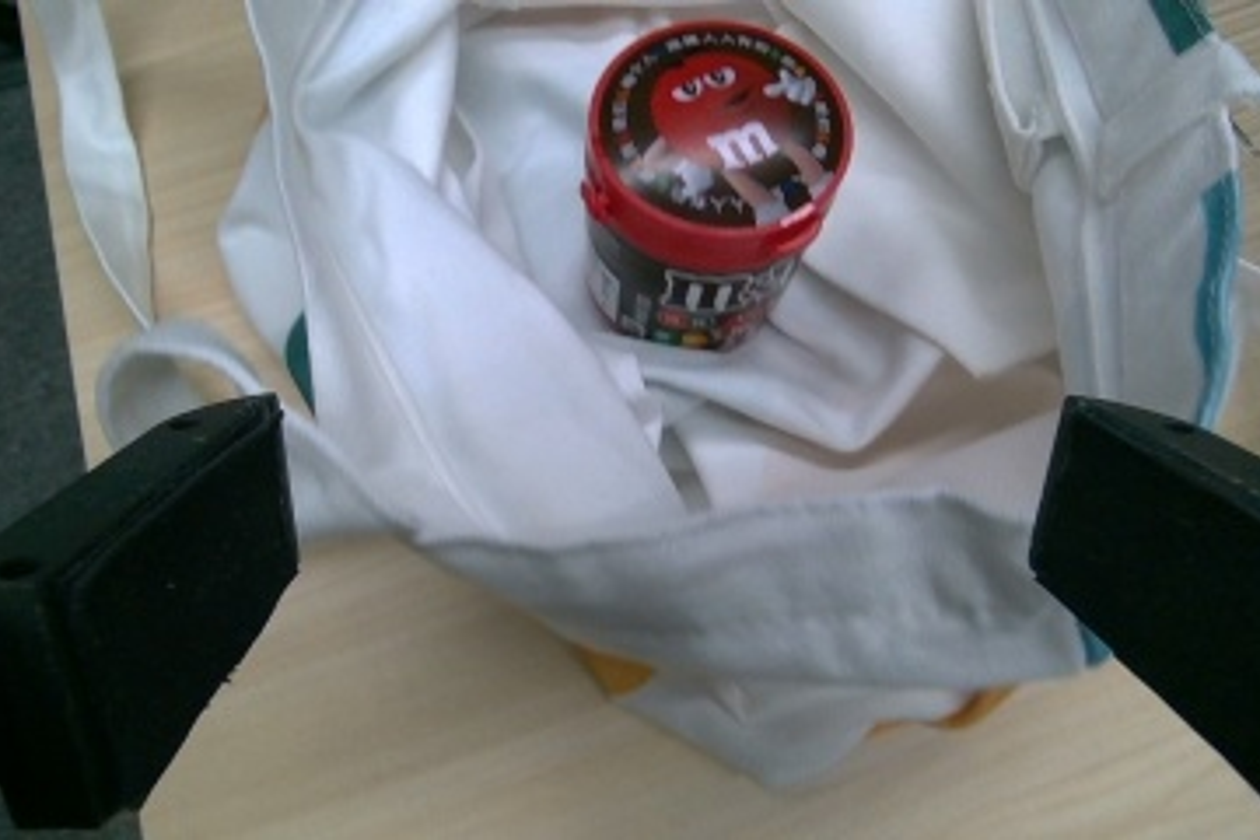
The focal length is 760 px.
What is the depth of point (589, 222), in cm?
19.6
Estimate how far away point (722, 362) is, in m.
0.215
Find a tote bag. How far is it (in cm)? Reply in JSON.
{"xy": [481, 418], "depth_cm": 17.9}
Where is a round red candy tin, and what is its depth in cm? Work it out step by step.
Position in the image: (719, 117)
Endpoints: (586, 154), (824, 213)
Size in pixels = √((824 − 586)² + (213 − 154)²) = 245 px
Physical size ≈ 5.8 cm
Depth = focal length × physical size ÷ size in pixels = 760 × 5.8 ÷ 245 = 18.0 cm
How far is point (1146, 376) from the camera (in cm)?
14.2
